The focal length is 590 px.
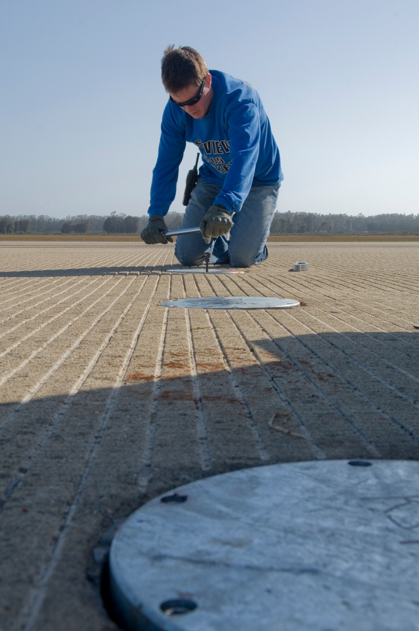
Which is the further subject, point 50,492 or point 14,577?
point 50,492

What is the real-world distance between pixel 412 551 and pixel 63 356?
195 cm

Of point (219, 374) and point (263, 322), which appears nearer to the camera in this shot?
point (219, 374)

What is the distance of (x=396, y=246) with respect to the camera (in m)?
18.4

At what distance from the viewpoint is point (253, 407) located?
200 cm

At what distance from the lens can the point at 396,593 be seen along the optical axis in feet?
3.00

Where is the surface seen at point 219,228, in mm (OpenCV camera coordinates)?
(76, -686, 4664)

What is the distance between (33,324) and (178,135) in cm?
334

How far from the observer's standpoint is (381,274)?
705 cm

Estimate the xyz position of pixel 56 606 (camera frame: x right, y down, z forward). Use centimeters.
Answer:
(-24, 47, 94)

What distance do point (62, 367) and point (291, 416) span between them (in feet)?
3.51

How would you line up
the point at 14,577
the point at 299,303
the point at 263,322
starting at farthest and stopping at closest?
the point at 299,303 > the point at 263,322 > the point at 14,577

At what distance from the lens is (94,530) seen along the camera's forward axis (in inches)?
46.8

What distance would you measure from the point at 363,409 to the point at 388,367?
62 cm

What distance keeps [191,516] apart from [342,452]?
23.4 inches

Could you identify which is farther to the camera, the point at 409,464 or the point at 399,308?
the point at 399,308

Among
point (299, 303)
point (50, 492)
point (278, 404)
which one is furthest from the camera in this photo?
point (299, 303)

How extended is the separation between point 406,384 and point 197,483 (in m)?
1.24

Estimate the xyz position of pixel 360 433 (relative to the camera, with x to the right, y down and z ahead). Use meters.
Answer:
(0.45, 0.35, 1.77)

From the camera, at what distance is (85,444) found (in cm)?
165

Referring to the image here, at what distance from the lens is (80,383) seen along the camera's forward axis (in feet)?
7.45

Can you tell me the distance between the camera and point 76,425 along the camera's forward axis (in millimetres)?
1804

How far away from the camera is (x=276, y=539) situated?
3.54 ft
